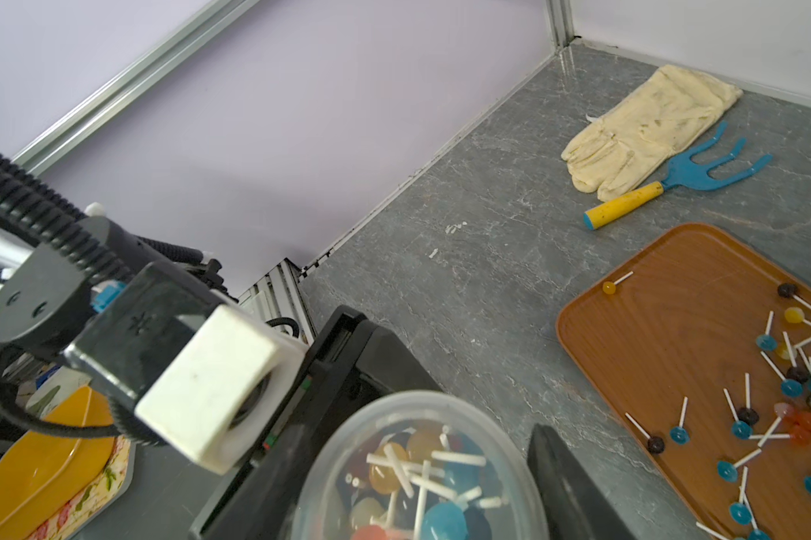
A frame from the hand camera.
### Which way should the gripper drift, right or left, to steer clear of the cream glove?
left

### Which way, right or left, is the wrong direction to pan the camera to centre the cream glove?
left

